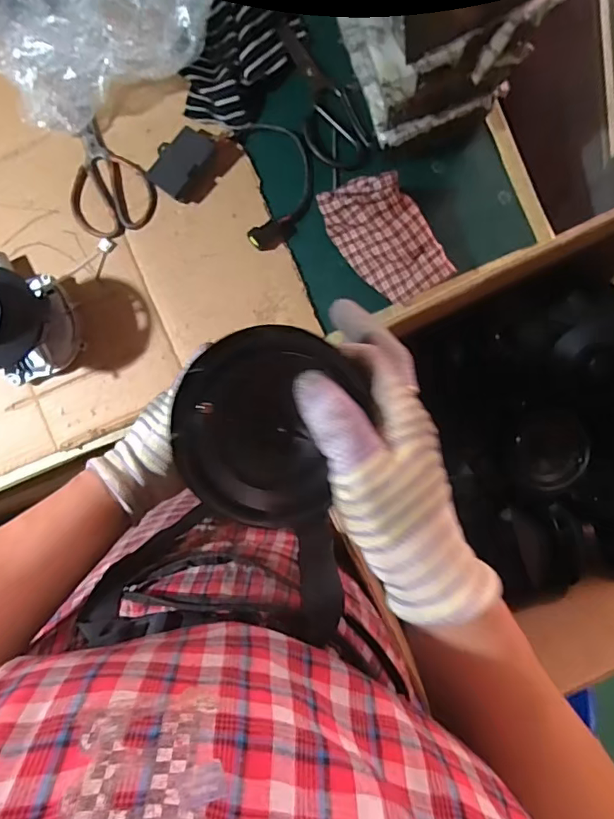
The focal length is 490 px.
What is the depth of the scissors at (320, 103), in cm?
62.0
